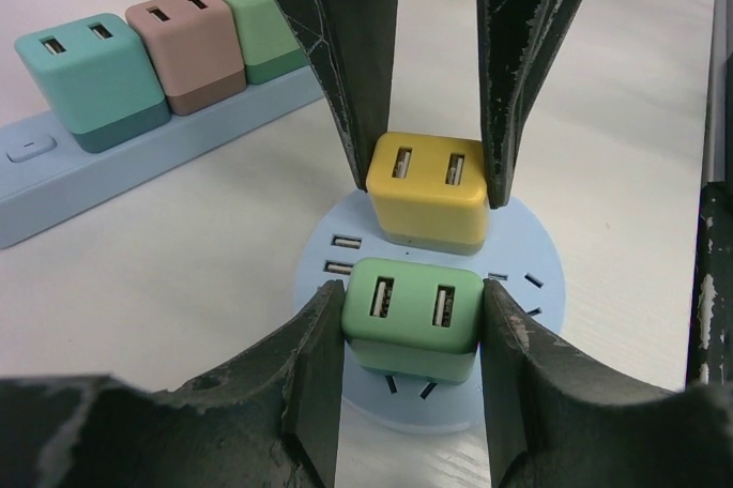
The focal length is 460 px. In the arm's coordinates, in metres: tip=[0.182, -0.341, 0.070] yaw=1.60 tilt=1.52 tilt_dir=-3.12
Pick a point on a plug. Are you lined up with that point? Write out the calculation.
Plug: at (85, 59)
Going straight down, the gripper lands at: (399, 363)
Offset right in the image: about -0.130 m
Offset up in the image: about 0.088 m
Image right, in the arm's axes = (cos(yaw), sin(yaw)) = (cos(1.60), sin(1.60)) = (-0.029, 1.000)
Image up, in the arm's axes = (-sin(yaw), cos(yaw)) = (-1.000, -0.029)
Move = offset right * image right + offset up * image up = -0.130 * (-0.029, 1.000) + 0.088 * (-1.000, -0.029) = (-0.084, -0.133) m
New position = tip + move = (0.182, -0.341) + (-0.084, -0.133) = (0.098, -0.474) m
Distance to move = sqrt((-0.084)^2 + (-0.133)^2) = 0.157 m
Lined up (within 0.02 m)? 0.157 >= 0.02, so no
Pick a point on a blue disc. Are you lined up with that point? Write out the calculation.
Blue disc: at (516, 258)
Going straight down, the gripper lands at: (399, 363)
Offset right in the image: about 0.043 m
Offset up in the image: about 0.029 m
Image right, in the arm's axes = (cos(yaw), sin(yaw)) = (cos(1.60), sin(1.60)) = (-0.029, 1.000)
Image up, in the arm's axes = (-sin(yaw), cos(yaw)) = (-1.000, -0.029)
Move = offset right * image right + offset up * image up = 0.043 * (-0.029, 1.000) + 0.029 * (-1.000, -0.029) = (-0.030, 0.042) m
New position = tip + move = (0.182, -0.341) + (-0.030, 0.042) = (0.152, -0.299) m
Distance to move = sqrt((-0.030)^2 + 0.042^2) = 0.052 m
Lined up (within 0.02 m)? 0.052 >= 0.02, so no
